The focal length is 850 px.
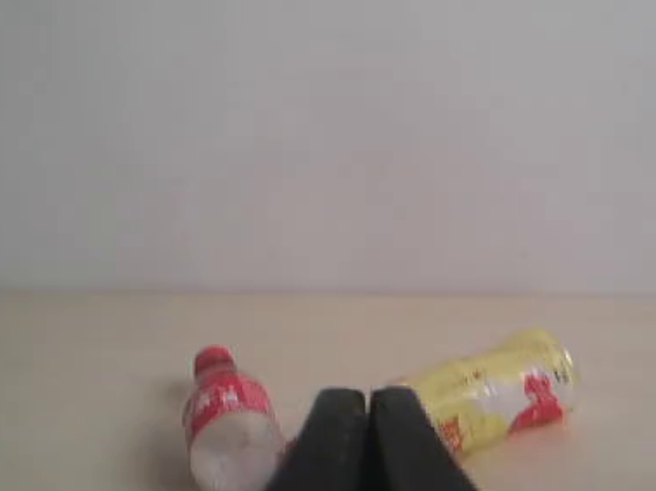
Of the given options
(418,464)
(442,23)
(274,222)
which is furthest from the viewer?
(274,222)

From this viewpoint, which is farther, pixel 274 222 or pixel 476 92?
pixel 274 222

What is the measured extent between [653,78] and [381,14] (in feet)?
0.708

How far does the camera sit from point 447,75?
2.243ft

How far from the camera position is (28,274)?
94.2cm

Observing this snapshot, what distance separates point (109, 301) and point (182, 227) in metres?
0.126

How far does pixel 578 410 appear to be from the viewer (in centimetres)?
59.4

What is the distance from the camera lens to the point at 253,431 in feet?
1.816

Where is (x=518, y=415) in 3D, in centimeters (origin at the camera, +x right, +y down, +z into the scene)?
(12.5, 11.1, 55.9)

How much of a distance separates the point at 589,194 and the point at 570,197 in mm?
16

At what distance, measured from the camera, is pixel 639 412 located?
1.903 feet

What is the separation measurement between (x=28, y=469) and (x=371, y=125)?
37.9cm

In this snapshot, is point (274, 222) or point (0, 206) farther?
point (0, 206)

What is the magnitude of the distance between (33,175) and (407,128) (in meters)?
0.397

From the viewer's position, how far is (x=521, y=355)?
1.885 feet

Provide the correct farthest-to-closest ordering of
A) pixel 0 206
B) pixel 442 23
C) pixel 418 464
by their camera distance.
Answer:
pixel 0 206 → pixel 442 23 → pixel 418 464

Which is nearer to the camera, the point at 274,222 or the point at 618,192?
the point at 618,192

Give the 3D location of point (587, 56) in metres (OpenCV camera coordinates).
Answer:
(0.198, -0.145, 0.641)

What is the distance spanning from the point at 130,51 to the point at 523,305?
41.8cm

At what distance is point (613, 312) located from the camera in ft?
2.319

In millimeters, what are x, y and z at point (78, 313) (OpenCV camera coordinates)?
(-253, 69, 886)

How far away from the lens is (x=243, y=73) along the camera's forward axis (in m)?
0.744

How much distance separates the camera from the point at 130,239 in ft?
2.864
